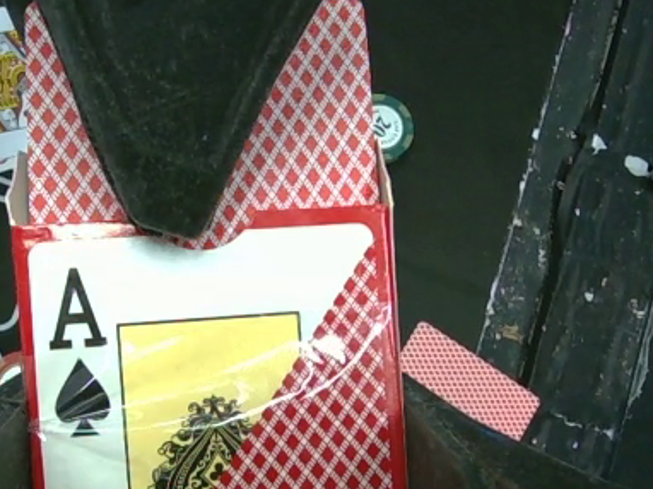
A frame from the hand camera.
1. Range to pixel (241, 294)?
0.113 metres
2. i need the depth for the black wedge at (159, 52)
0.092 metres
3. Please tell me the depth of pixel (178, 453) as seen from the camera.
0.090 metres
4. What is the depth value of pixel (578, 158)?
0.447 metres
5. Judge whether pixel (310, 371) lies more than 0.06 metres away from the camera. Reply YES or NO.
YES
6. Distance of pixel (465, 188) from the lens?
0.422 metres
7. How long would a straight line from pixel (178, 453) to the black wedge at (159, 52) be?
0.056 metres
8. Check: pixel (188, 445) nearer than 0.15 metres to camera? Reply YES or NO.
YES
